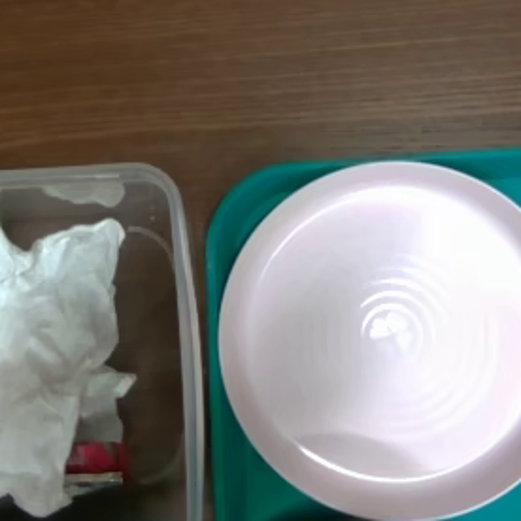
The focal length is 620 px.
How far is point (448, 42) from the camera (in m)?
0.354
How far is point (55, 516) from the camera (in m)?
0.353
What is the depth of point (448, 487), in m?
0.321
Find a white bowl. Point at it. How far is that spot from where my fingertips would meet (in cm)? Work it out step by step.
Where the fingertips would meet: pixel (235, 449), depth ≈ 9.5 cm
White bowl: pixel (401, 331), depth ≈ 33.8 cm
Forward = object depth − fingertip depth = 33.8 − 9.5 = 24.3 cm
Right of the fingertips ≈ 8.9 cm
Down from the fingertips ≈ 2.1 cm
Straight-line distance = √(forward² + right² + down²) = √(24.3² + 8.9² + 2.1²) = 26.0 cm
